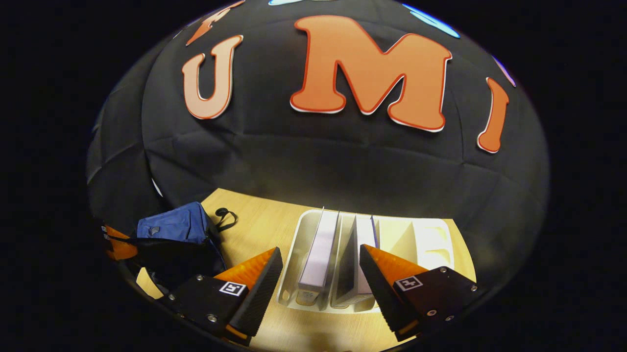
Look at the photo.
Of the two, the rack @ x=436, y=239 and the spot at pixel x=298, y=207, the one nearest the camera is the rack @ x=436, y=239.
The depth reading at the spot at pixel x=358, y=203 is 50.8cm.
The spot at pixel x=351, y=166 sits 40.4cm from the camera.
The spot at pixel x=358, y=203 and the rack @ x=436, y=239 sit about 29.9cm from each other.
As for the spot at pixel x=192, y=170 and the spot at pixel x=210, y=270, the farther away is the spot at pixel x=192, y=170.
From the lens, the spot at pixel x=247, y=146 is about 41.9cm away.
